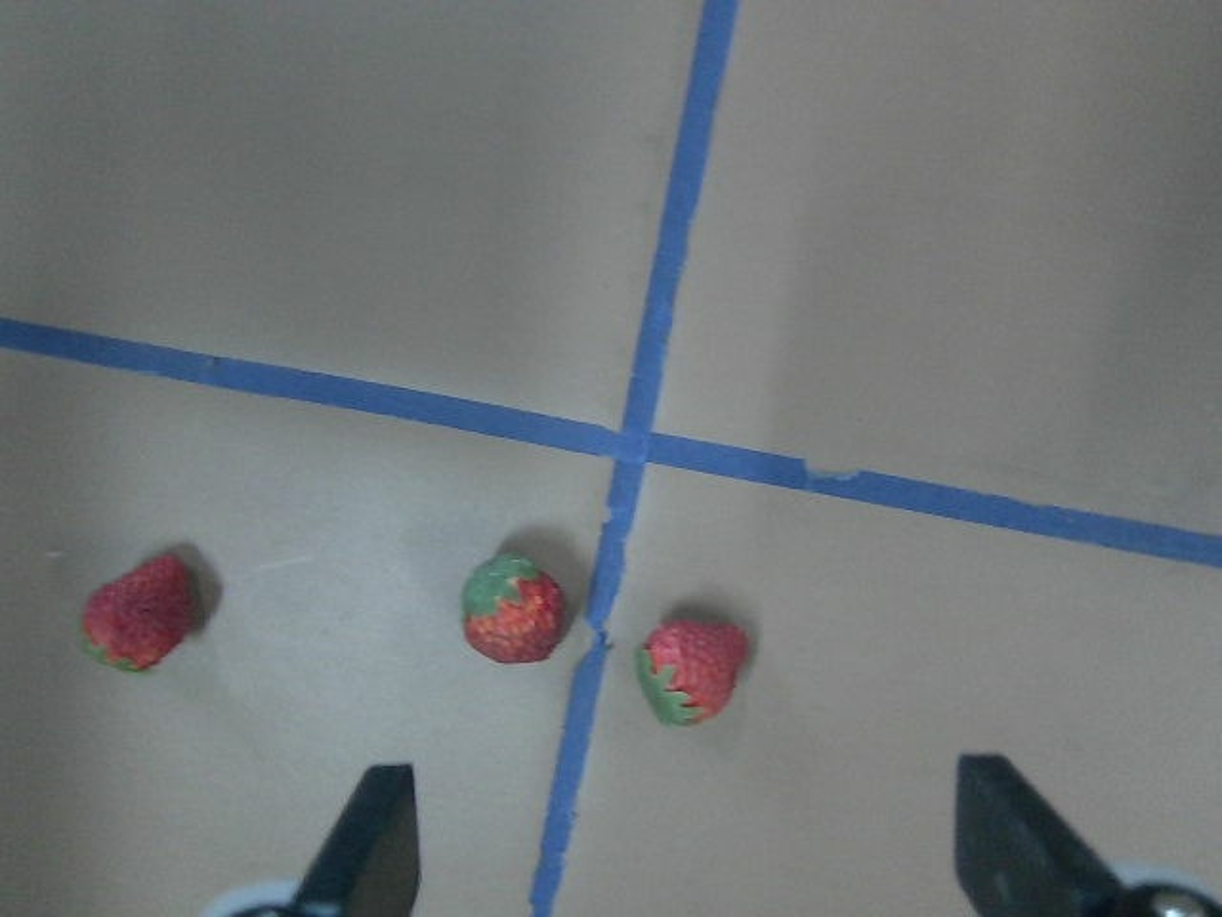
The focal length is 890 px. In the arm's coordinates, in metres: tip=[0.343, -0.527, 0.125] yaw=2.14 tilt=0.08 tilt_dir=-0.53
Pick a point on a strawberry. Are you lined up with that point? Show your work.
Strawberry: pixel (690, 660)
Where the gripper would land: (684, 585)
Offset right in the picture ≈ 0.002 m
Offset up in the picture ≈ -0.015 m
Picture right, in the arm's axes = (cos(yaw), sin(yaw)) = (cos(2.14), sin(2.14)) = (-0.539, 0.842)
Picture up, in the arm's axes = (-sin(yaw), cos(yaw)) = (-0.842, -0.539)
Move = offset right * picture right + offset up * picture up = 0.002 * (-0.539, 0.842) + (-0.015) * (-0.842, -0.539) = (0.012, 0.010) m
Goal = tip + move = (0.343, -0.527) + (0.012, 0.010) = (0.355, -0.517) m
Distance to move = sqrt(0.012^2 + 0.010^2) = 0.016 m
Lined up (within 0.02 m)? 0.016 < 0.02, so yes
